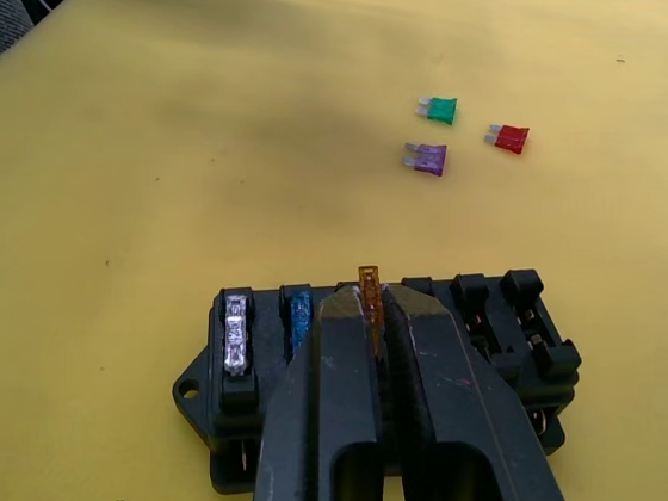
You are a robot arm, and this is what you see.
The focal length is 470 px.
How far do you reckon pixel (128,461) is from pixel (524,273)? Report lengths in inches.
Approx. 4.6 in.
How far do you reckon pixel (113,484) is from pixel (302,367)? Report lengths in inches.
Approx. 3.0 in.
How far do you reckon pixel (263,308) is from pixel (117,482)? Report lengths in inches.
Approx. 2.2 in.
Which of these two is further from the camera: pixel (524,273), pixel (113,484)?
Pixel (524,273).
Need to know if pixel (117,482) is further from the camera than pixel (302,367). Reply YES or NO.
YES.
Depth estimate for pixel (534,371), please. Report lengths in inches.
Approx. 4.7 in.
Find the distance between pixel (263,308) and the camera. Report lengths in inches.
Approx. 4.9 in.
